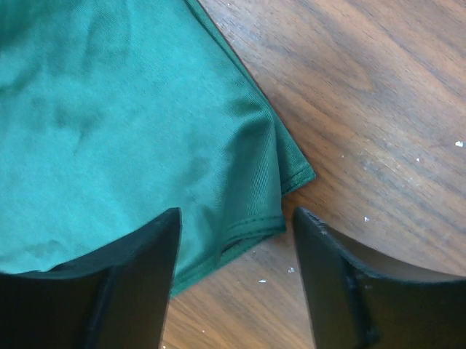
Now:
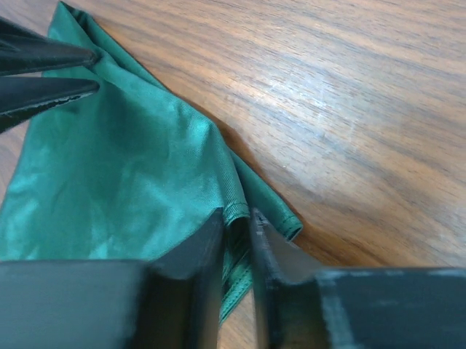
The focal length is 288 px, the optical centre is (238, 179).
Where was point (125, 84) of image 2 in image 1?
out of view
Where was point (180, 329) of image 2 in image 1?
on the gripper
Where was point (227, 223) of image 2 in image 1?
moved
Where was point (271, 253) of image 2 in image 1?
on the gripper
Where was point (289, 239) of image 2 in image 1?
on the gripper
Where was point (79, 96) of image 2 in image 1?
out of view
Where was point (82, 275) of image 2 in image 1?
on the gripper
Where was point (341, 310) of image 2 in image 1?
on the gripper
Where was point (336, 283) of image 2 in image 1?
on the gripper
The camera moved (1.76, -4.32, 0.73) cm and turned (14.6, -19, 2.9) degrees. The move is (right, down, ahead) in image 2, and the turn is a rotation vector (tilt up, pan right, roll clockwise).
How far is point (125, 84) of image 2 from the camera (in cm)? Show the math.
Same point in image 1: out of view, so can't triangulate
Estimated depth ≈ 19.3 cm
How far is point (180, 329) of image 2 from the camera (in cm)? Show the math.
Same point in image 1: it moves with the camera, so can't triangulate
Estimated depth ≈ 5.8 cm
